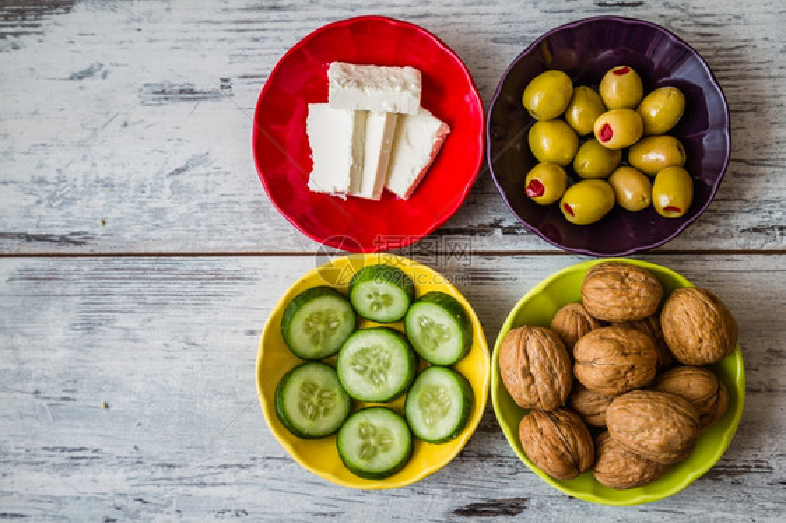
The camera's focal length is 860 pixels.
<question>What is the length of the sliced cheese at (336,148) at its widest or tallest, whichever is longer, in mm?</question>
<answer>43mm.</answer>
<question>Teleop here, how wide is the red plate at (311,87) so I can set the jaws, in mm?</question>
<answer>117mm.</answer>
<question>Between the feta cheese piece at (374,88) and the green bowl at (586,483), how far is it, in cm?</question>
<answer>21.3cm.</answer>
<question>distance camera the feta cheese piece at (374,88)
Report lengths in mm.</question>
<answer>415mm.</answer>
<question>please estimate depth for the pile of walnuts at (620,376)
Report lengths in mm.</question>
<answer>384mm.</answer>
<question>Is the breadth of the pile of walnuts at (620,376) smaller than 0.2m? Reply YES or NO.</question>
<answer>YES.</answer>
